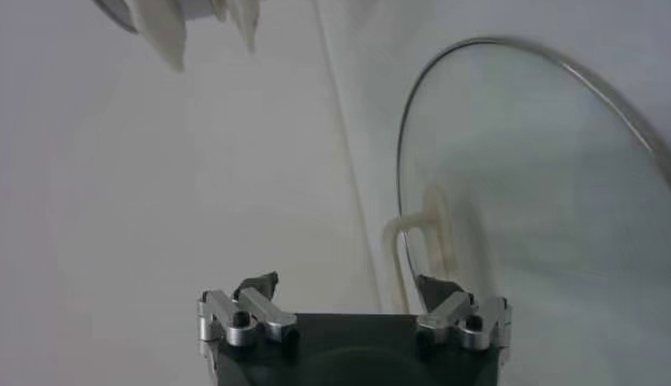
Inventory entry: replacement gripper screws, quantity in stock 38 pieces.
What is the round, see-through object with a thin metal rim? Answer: A glass lid
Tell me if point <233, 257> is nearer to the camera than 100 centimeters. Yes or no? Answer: yes
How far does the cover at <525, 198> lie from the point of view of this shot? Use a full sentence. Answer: The estimated depth of the cover at <525, 198> from the camera is 19.4 centimeters.
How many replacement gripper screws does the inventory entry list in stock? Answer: The entry lists 38 pieces in stock.
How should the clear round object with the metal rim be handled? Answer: Grip it gently and avoid knocking it, since it looks like glass and could break.
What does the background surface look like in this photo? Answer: A plain, whitish surface
